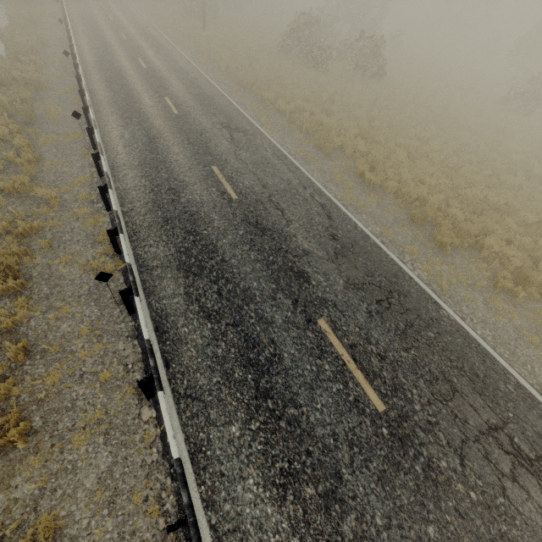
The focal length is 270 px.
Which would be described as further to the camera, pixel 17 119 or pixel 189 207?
pixel 17 119

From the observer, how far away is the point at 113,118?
12.2 m

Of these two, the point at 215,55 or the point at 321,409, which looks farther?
the point at 215,55

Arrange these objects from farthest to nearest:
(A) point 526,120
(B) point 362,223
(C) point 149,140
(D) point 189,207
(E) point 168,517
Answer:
(A) point 526,120 → (C) point 149,140 → (B) point 362,223 → (D) point 189,207 → (E) point 168,517

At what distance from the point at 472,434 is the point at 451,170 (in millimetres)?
13386

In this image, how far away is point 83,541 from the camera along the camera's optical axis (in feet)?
12.7

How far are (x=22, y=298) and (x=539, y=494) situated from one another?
10.8m

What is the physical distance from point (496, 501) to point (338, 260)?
18.8ft

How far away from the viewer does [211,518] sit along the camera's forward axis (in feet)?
13.4

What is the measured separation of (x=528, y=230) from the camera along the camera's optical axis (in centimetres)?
1073

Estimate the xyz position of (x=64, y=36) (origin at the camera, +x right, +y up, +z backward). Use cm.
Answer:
(-1522, 1728, -2000)

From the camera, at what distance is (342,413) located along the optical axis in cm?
519

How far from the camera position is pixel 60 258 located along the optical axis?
7.04m

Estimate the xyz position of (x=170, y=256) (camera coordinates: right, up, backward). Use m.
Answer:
(-2.71, 0.40, -7.30)

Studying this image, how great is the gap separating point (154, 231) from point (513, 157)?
19.3 m

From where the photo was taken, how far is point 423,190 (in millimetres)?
11609

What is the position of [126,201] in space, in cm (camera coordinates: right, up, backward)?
(-458, 219, -859)

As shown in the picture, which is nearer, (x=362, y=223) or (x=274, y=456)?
(x=274, y=456)

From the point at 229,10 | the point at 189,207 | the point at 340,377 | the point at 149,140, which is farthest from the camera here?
the point at 229,10

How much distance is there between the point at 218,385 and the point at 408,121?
63.6 feet

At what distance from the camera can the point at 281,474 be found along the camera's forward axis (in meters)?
4.48

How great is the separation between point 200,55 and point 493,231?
24.0 metres

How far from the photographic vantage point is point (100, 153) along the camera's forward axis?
8758 mm
